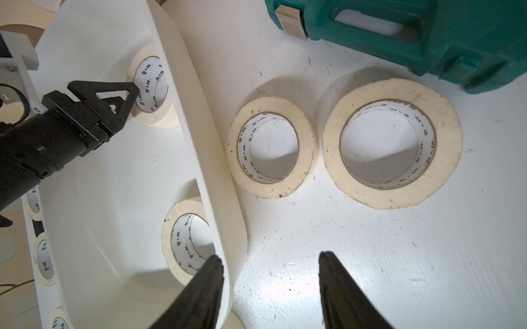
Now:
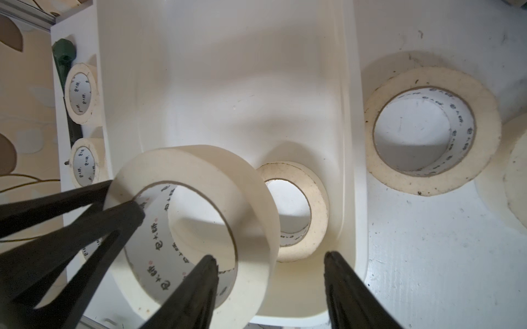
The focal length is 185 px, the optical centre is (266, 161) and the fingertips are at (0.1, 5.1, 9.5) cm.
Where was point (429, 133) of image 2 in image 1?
[289, 143]
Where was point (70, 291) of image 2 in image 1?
out of view
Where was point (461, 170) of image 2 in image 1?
[299, 168]
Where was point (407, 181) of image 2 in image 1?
[270, 189]
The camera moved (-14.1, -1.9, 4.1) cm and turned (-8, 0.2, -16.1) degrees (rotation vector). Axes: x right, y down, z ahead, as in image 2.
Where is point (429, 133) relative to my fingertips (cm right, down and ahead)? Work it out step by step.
Same point in image 1: (289, 143)
Lens distortion: small
With the camera's turn undone = (289, 143) rotated by (8, -0.2, 16.1) degrees = (297, 124)
Disparity in x = 297 - 429 = -132 px
Pixels from centre = 297 - 266 = 31 px
Depth = (focal length * move right - pixels from centre * move ahead) / disparity = (185 * (-14.1) - 31 * 4.1) / (-132) = (-2608.5 - 127.1) / (-132) = -2735.6 / (-132) = 20.7 cm
Right of the camera ~ 18.3 cm
Down from the camera ~ -2.9 cm
From the fingertips = (right, down, depth) - fingertips = (18.3, -2.9, 20.7) - (0.1, 5.1, 9.5) = (18.2, -8.0, 11.2) cm
Between the fingers? no
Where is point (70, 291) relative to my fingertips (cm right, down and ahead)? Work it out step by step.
Same point in image 1: out of view, so can't triangulate
Estimated depth ~ 9.9 cm
Right of the camera ~ -10.5 cm
Down from the camera ~ 6.5 cm
From the fingertips = (right, down, depth) - fingertips = (-10.5, 6.5, 9.9) - (0.1, 5.1, 9.5) = (-10.6, 1.4, 0.4) cm
Between the fingers? no
